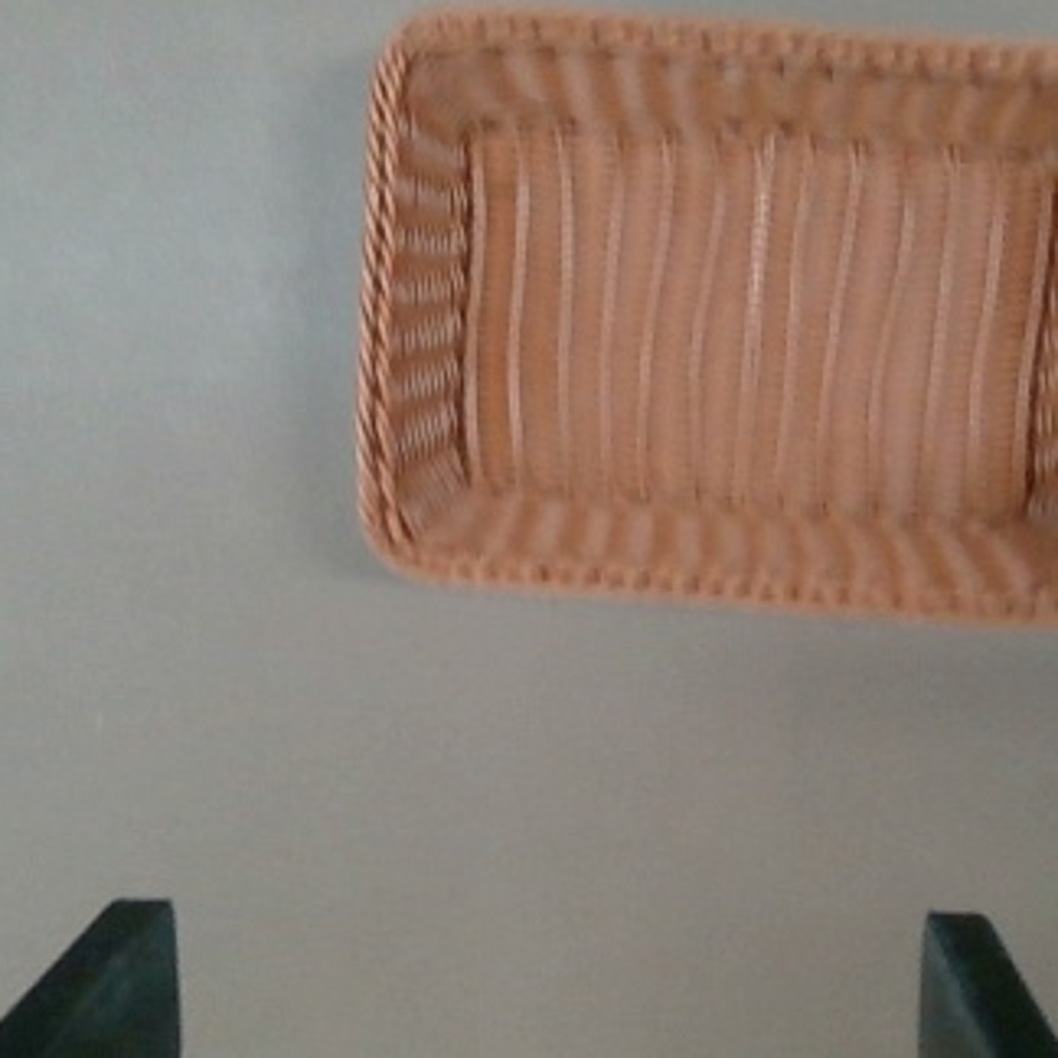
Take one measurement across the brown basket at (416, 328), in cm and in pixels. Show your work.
Actual size ≈ 24.5 cm
Edge pixels: (741, 602), (785, 28)
Size in the image = √((785 − 741)² + (602 − 28)²) = 576 px
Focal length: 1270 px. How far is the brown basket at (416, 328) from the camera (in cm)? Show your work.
Depth = focal length × actual size / size in the image = 1270 × 24.5 / 576 = 54.0 cm
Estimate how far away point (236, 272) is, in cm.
60.4
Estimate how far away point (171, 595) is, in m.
0.623
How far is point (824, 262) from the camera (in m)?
0.592
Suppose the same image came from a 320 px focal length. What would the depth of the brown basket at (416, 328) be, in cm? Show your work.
Depth = focal length × actual size / size in the image = 320 × 24.5 / 576 = 13.6 cm
